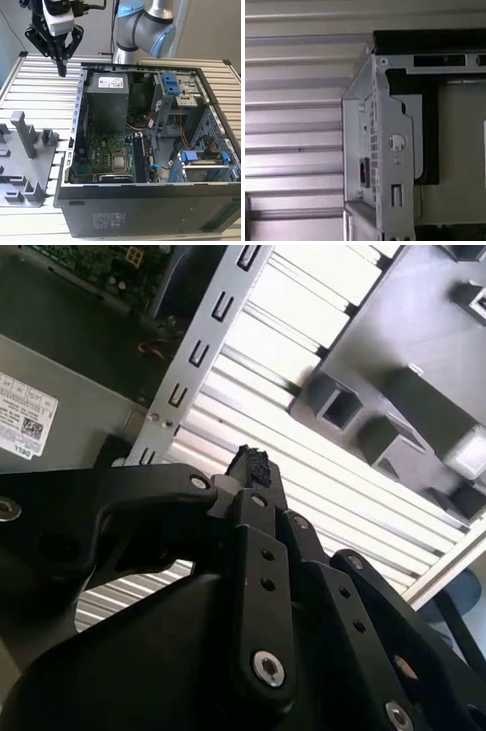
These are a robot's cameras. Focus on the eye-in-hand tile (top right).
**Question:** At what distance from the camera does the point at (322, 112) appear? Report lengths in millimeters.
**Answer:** 377 millimeters

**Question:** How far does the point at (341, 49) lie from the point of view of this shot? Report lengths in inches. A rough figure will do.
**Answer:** 15 inches

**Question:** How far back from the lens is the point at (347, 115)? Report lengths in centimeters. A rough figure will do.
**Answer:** 37 centimeters

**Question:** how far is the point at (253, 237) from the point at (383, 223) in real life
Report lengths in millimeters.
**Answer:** 194 millimeters

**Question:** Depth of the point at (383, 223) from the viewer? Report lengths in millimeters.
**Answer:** 208 millimeters

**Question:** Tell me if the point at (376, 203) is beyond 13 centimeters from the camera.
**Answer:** yes

